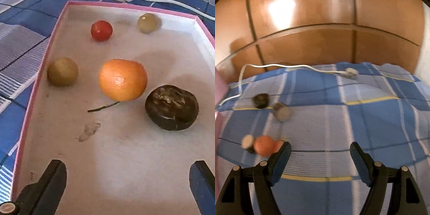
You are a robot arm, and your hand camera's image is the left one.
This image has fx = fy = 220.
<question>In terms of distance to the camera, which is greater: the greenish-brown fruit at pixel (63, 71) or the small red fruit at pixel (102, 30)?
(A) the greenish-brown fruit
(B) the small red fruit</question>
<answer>B</answer>
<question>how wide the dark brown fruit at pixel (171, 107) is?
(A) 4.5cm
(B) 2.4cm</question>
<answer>A</answer>
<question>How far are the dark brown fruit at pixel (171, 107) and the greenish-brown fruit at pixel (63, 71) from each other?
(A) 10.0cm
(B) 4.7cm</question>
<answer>A</answer>
